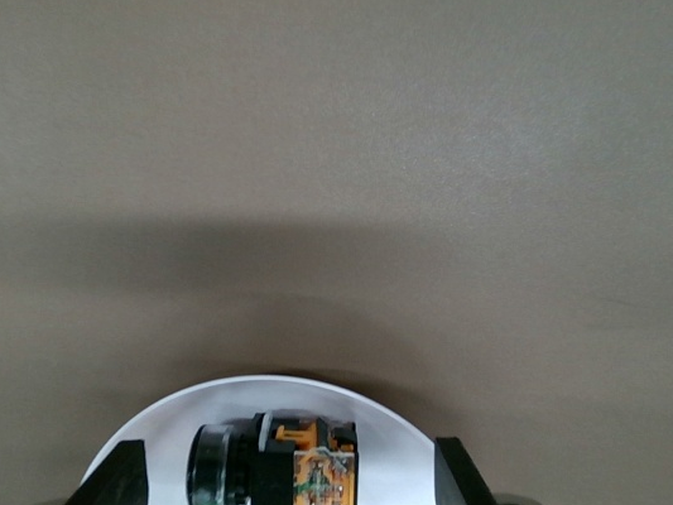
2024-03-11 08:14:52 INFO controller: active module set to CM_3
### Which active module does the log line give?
The log line gives the active module as CM_3.

### Range to the orange switch at (274, 472), in cm?
18.3 centimetres.

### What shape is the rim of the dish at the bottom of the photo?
Round

### How far is the spot at (436, 472) from me, looking through this camera, in cm?
14.4 centimetres.

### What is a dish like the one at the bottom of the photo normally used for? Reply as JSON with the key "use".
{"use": "holding or serving food"}

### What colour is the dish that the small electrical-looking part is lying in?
White

